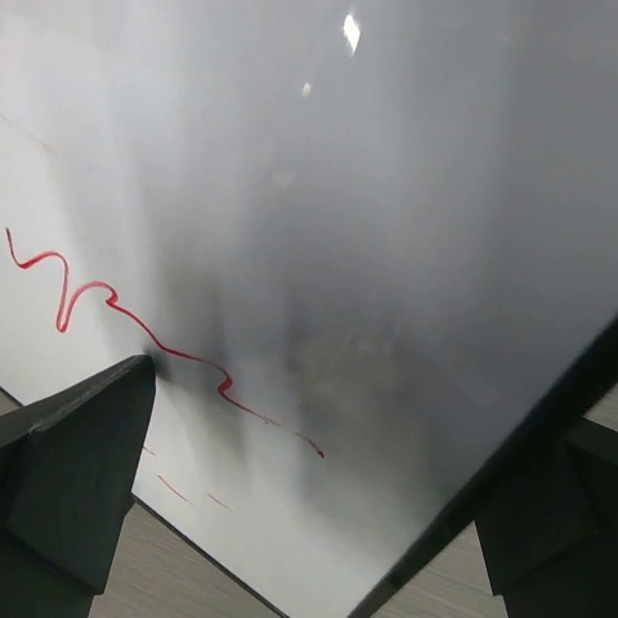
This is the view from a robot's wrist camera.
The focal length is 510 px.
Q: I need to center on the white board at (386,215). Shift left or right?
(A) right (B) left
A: A
